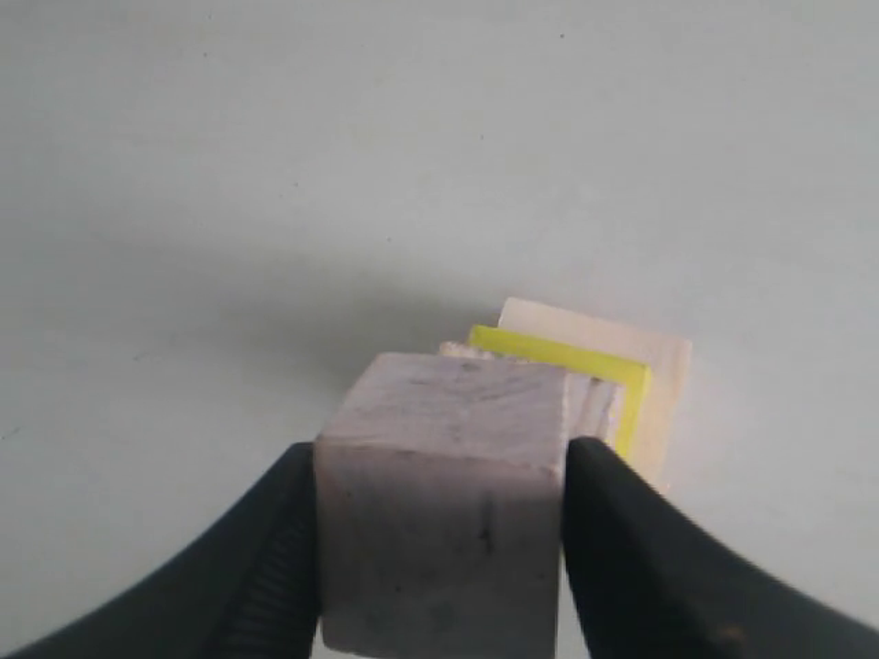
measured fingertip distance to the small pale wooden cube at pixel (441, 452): 2.5 centimeters
